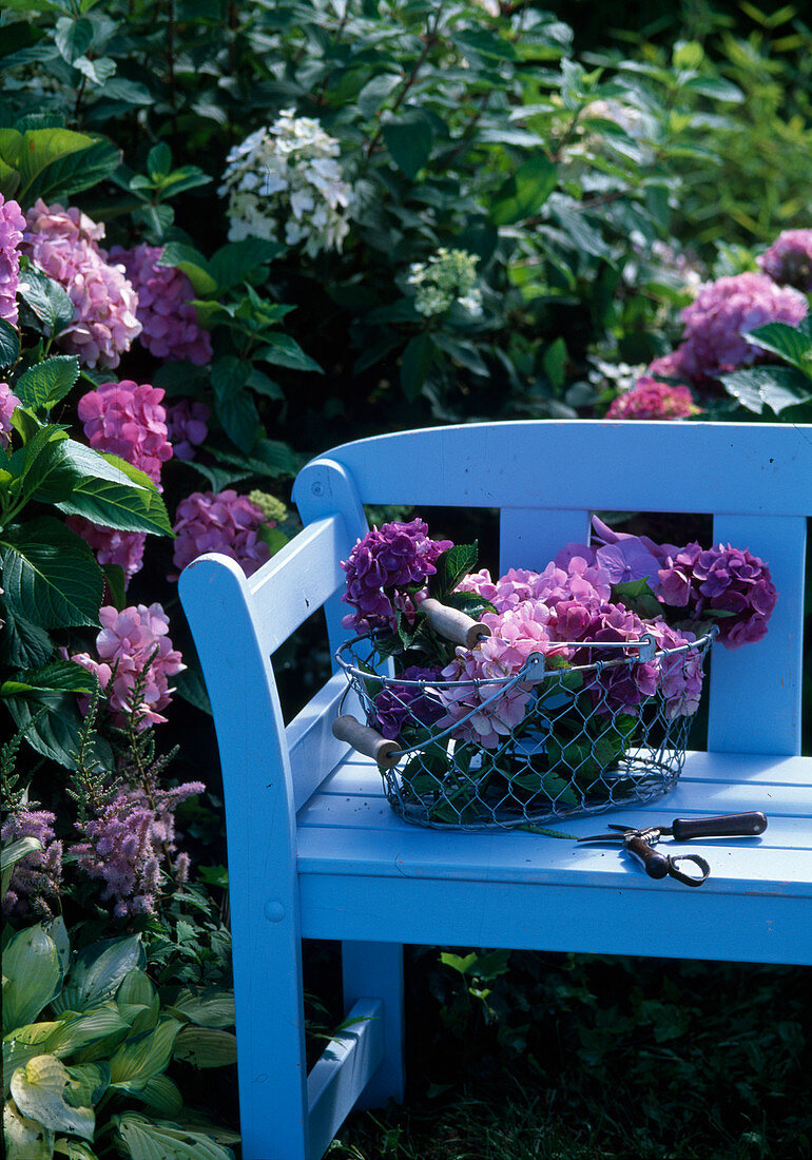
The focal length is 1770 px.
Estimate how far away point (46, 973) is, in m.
1.803
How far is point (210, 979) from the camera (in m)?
2.026
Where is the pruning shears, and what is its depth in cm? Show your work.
Position in the image: (680, 833)
Edges: (578, 839), (766, 828)
Span in pixels = sqrt((766 - 578)^2 + (839 - 828)^2) = 188 px
True span: about 19.4 cm
Depth = focal length * true span / span in pixels = 1770 * 19.4 / 188 = 182.6 cm
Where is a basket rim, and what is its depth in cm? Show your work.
Position in the image: (511, 677)
Edges: (345, 674), (710, 642)
Span in pixels = sqrt((710 - 345)^2 + (674 - 642)^2) = 366 px
True span: about 38.0 cm
Depth = focal length * true span / span in pixels = 1770 * 38.0 / 366 = 183.8 cm
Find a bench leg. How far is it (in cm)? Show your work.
Position in the image: (390, 989)
Edges: (370, 943), (390, 1099)
Span in pixels = sqrt((390 - 370)^2 + (1099 - 943)^2) = 157 px
True span: about 19.8 cm
Depth = focal length * true span / span in pixels = 1770 * 19.8 / 157 = 223.2 cm
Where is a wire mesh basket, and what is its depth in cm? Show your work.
Position in the image: (532, 734)
Edges: (374, 752), (695, 710)
Span in pixels = sqrt((695 - 374)^2 + (752 - 710)^2) = 324 px
True span: about 33.9 cm
Depth = focal length * true span / span in pixels = 1770 * 33.9 / 324 = 185.2 cm
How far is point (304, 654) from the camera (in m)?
2.739
